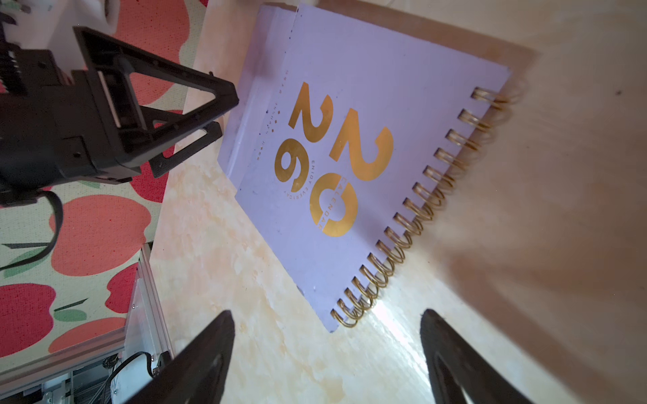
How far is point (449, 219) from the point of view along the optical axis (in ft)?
0.361

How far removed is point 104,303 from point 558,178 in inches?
29.48

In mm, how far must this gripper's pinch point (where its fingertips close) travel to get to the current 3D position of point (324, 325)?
56

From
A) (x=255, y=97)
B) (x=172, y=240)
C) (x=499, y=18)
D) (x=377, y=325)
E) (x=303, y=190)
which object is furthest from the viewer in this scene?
(x=172, y=240)

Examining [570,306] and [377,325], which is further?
[377,325]

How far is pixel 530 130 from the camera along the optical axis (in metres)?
0.092

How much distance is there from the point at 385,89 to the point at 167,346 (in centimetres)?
46.1

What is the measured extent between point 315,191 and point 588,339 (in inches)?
5.18

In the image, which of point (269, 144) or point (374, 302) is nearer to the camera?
point (374, 302)

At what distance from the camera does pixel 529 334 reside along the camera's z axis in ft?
0.300

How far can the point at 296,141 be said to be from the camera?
0.161 meters

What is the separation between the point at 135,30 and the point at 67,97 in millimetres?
271

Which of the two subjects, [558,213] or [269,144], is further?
[269,144]

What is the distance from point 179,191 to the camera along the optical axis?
13.45 inches

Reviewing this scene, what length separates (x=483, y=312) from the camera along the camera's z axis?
0.332ft

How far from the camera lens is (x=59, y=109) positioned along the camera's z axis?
0.359ft

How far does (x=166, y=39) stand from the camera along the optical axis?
12.53 inches

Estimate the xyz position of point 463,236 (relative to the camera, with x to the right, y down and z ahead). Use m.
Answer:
(0.065, 0.018, 0.107)

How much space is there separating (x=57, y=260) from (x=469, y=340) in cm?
60.1

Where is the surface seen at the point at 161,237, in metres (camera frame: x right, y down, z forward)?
(-0.282, 0.067, 0.391)

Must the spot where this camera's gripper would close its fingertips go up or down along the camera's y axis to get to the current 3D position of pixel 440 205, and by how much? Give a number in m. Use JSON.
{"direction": "up", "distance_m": 0.046}

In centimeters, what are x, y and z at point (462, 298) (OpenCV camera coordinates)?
(6.5, 4.5, 10.6)

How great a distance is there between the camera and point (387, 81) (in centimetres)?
11.8

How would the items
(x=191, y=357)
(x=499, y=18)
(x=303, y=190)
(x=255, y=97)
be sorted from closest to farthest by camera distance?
(x=191, y=357), (x=499, y=18), (x=303, y=190), (x=255, y=97)

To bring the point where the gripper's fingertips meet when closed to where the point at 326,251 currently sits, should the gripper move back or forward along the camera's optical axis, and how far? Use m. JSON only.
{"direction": "forward", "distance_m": 0.047}

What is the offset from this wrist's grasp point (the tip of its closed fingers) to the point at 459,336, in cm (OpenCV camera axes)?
(4.7, -0.4, -1.5)

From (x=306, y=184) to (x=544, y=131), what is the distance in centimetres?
11.9
